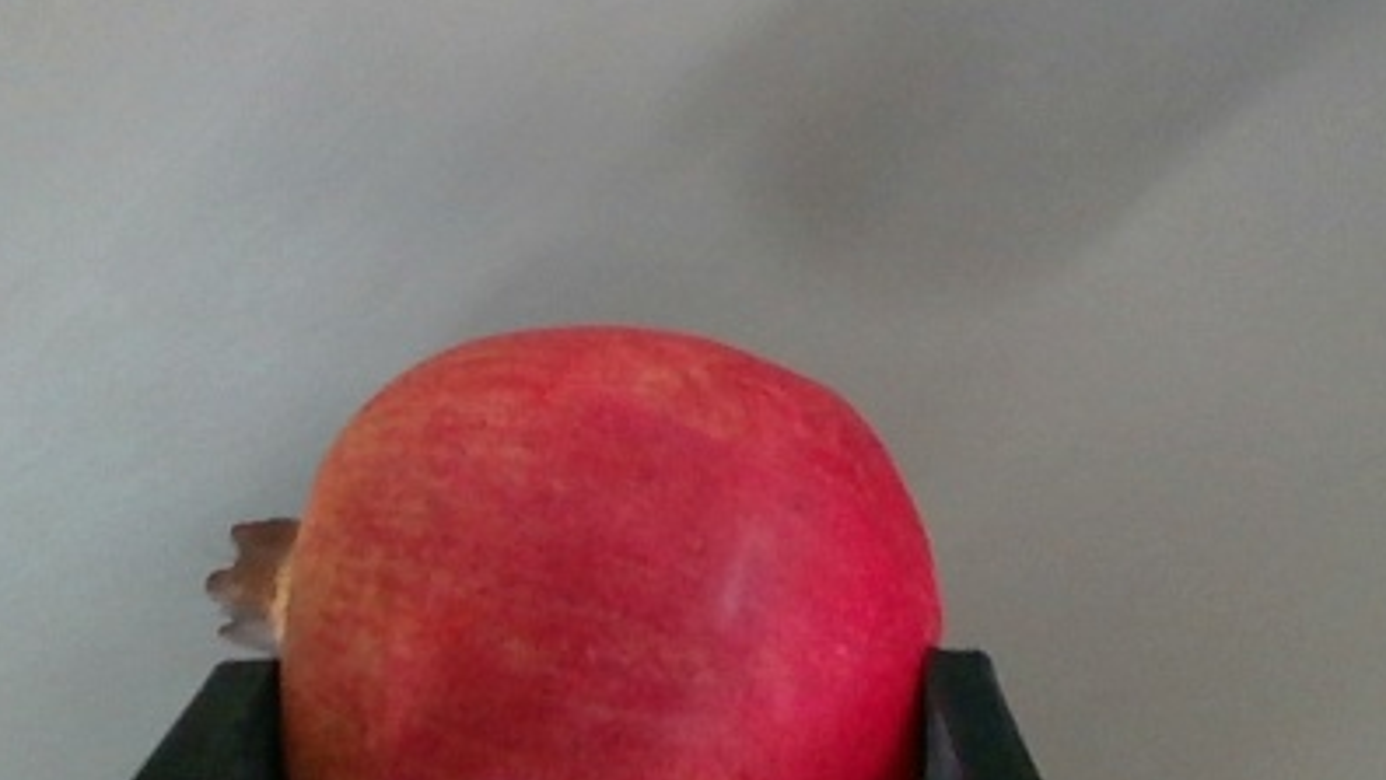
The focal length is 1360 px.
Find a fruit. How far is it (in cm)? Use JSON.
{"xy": [600, 603], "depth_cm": 12.6}
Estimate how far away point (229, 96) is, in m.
0.273
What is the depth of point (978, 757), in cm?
12.8
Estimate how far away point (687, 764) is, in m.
0.122
